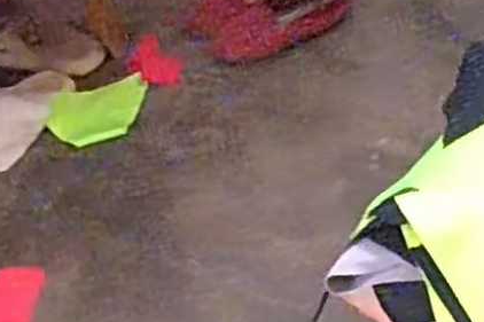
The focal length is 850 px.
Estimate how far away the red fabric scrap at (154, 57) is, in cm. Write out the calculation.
Edge pixels: (126, 63), (181, 63)
True span ≈ 9.1 cm
Span in pixels = 181 - 126 = 55 px
Distance from the camera = focal length · true span / span in pixels = 850 · 9.1 / 55 = 140.6 cm
